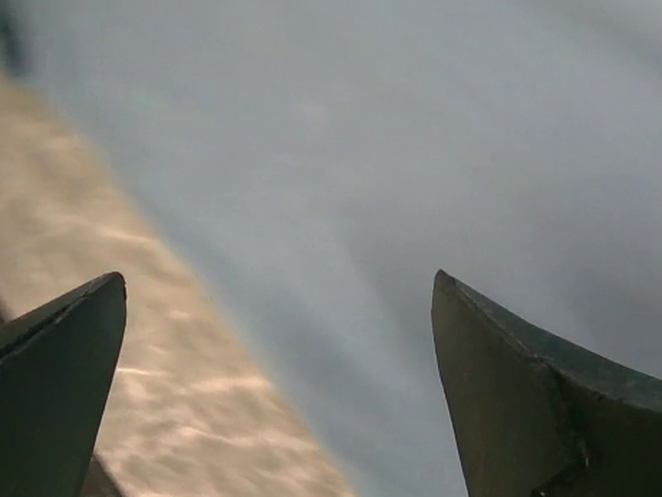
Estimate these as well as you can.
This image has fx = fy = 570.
farther from camera: the spot at pixel column 331, row 128 or the spot at pixel column 237, row 441?
A. the spot at pixel column 237, row 441
B. the spot at pixel column 331, row 128
A. the spot at pixel column 237, row 441
At what distance from the camera does the spot at pixel column 384, row 494 appear?
A. 50.7 cm
B. 105.0 cm
C. 217.2 cm
D. 24.5 cm
D. 24.5 cm
Distance of the spot at pixel column 325, row 71 from the lens?
A. 21.6 cm
B. 14.9 cm
C. 31.3 cm
A. 21.6 cm
How far does the camera sit from the spot at pixel column 204, row 355?
A. 18.1 cm
B. 12.4 cm
C. 26.3 cm
C. 26.3 cm
How far is the spot at pixel column 266, row 135 from where the picture was taken?
A. 15.6 cm
B. 10.6 cm
C. 23.0 cm
C. 23.0 cm
